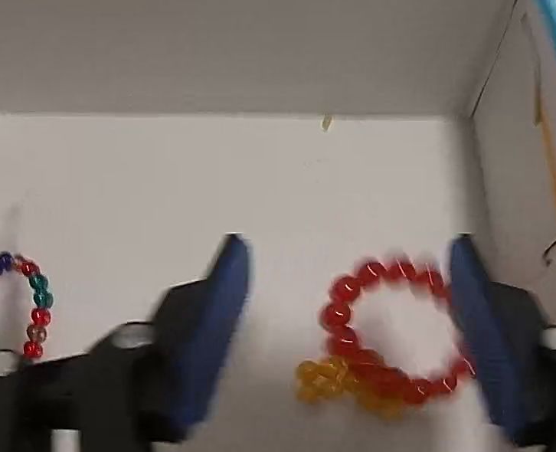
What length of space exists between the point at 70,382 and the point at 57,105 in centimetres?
24.6

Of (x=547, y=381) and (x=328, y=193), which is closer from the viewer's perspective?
(x=547, y=381)

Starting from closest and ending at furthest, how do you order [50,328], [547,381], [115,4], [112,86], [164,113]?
[547,381] → [115,4] → [50,328] → [112,86] → [164,113]

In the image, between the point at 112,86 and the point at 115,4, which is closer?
the point at 115,4

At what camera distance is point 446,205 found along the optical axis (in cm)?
23.8

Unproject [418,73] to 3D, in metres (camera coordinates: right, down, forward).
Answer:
(0.072, -0.078, 0.227)

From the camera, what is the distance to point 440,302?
0.217 m

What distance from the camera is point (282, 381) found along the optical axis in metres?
0.212

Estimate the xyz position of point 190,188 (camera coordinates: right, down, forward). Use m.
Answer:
(-0.048, -0.020, 0.257)

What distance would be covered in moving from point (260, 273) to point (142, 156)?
0.329ft

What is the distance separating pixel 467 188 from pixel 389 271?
65 millimetres

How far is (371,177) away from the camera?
249mm

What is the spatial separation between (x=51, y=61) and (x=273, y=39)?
5.20 inches

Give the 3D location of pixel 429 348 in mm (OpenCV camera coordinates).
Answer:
(68, 60, 210)

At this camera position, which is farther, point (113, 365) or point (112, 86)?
point (112, 86)

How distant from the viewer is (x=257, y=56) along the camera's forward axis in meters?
0.226

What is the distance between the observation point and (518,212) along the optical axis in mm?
189

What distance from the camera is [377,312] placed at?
8.66 inches

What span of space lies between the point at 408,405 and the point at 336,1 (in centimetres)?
18.5

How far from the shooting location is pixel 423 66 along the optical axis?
0.725ft

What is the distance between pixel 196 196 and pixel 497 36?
17.6 cm

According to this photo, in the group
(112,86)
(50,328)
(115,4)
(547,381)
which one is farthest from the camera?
(112,86)

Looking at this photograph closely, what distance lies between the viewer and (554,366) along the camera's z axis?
2.75 inches
